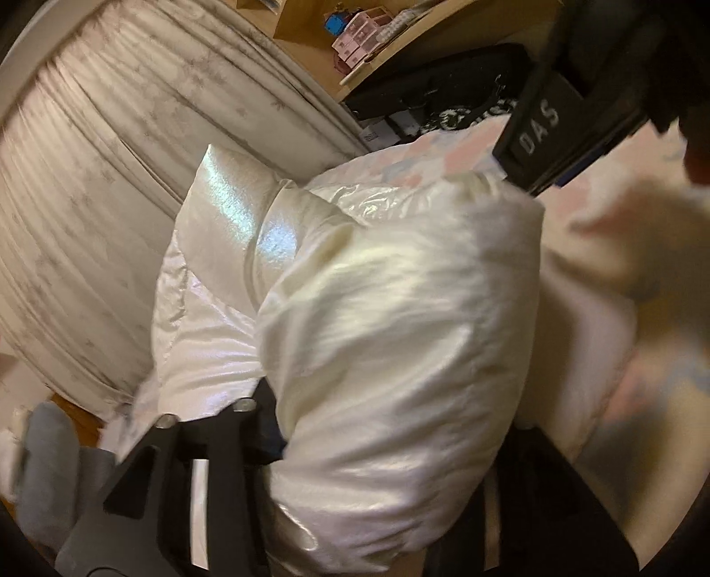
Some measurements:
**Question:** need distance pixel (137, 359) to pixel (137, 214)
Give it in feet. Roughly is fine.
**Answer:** approx. 3 feet

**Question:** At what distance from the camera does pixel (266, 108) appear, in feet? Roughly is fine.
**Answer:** approx. 4 feet

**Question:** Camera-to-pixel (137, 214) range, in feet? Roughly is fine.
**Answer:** approx. 4 feet

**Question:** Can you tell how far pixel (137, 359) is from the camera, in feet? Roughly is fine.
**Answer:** approx. 4 feet

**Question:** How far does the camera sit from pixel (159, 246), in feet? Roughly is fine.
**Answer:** approx. 4 feet

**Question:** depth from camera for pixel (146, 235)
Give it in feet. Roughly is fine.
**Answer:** approx. 4 feet

